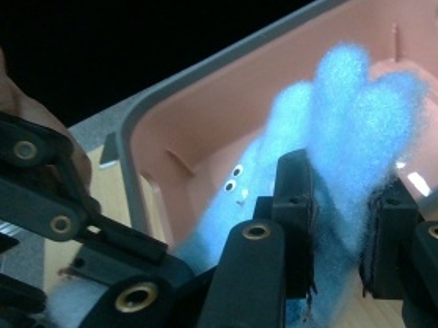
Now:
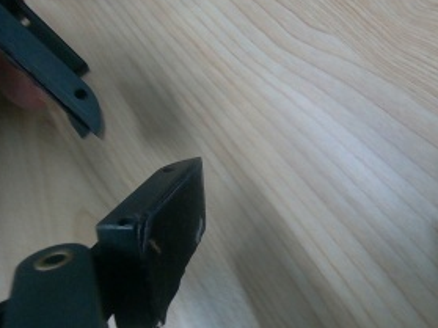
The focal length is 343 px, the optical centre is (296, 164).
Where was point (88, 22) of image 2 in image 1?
out of view
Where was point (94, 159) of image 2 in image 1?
out of view
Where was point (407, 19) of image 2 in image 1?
out of view
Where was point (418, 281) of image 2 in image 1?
out of view
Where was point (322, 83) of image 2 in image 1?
out of view
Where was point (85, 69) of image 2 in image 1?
moved
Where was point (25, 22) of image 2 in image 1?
moved
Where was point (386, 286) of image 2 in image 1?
out of view
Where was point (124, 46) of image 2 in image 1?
out of view
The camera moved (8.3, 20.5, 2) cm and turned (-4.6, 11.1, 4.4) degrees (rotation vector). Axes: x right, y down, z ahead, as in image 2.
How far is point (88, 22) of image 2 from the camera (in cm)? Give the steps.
Same point in image 1: out of view, so can't triangulate
Estimated depth ≈ 19.0 cm
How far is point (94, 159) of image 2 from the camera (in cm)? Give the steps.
Same point in image 1: out of view, so can't triangulate
Estimated depth ≈ 14.3 cm
